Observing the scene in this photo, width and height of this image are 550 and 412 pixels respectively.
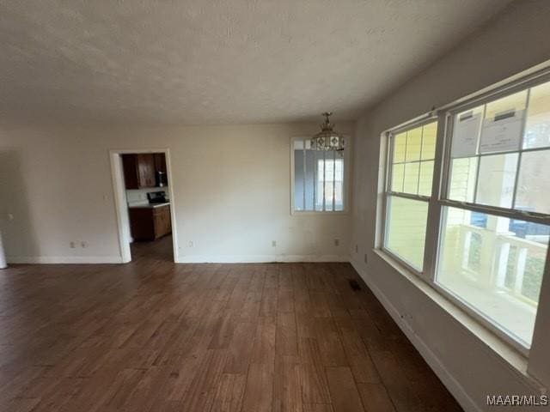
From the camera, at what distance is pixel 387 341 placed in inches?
82.7

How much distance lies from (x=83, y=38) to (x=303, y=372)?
9.26ft

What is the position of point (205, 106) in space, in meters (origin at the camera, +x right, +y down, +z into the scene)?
(-0.87, -1.25, 2.77)

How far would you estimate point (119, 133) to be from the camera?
3.87m

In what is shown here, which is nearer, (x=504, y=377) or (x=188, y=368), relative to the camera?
(x=504, y=377)

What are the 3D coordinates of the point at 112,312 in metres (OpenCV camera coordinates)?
(-1.95, 1.28, 2.64)

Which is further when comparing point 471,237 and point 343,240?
point 343,240

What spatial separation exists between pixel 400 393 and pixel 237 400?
1.18 metres

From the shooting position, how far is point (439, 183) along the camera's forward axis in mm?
1838

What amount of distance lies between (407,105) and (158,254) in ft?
16.2

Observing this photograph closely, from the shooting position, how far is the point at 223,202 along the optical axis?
4.03 m

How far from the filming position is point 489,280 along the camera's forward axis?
1.49 m

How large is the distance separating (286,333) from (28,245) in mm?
5147

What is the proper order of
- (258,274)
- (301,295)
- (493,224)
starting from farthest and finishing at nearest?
(258,274) > (301,295) > (493,224)

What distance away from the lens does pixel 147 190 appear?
6117mm

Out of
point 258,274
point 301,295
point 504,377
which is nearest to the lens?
point 504,377

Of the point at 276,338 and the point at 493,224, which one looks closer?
the point at 493,224

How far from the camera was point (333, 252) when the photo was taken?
4094 mm

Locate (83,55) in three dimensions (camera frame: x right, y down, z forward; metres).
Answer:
(-1.36, -1.08, 1.58)

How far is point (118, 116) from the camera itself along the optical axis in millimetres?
3188

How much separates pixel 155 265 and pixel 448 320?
14.0ft

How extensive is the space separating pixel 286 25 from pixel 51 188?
4.96 m

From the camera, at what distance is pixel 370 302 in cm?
275
